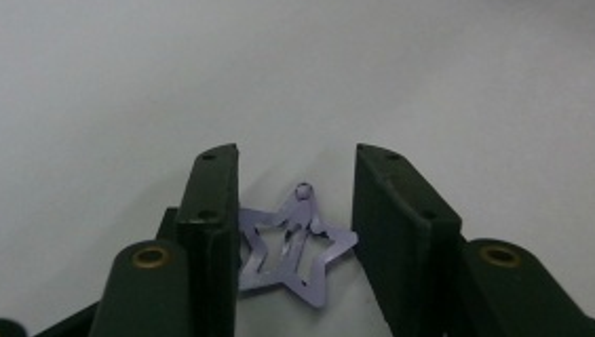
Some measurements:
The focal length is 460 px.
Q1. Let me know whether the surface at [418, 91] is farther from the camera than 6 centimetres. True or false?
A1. True

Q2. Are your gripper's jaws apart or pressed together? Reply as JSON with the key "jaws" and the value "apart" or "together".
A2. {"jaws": "apart"}

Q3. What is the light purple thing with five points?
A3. A star-shaped hair clip

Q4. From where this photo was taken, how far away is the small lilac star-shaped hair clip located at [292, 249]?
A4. 9 centimetres

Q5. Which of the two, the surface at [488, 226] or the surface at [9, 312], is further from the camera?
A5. The surface at [488, 226]

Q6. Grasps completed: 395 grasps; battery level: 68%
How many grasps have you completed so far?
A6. I have completed 395 grasps so far.

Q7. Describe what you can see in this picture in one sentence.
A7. A light purple star-shaped hair clip lies on a plain pale surface between the two dark jaws of my gripper.

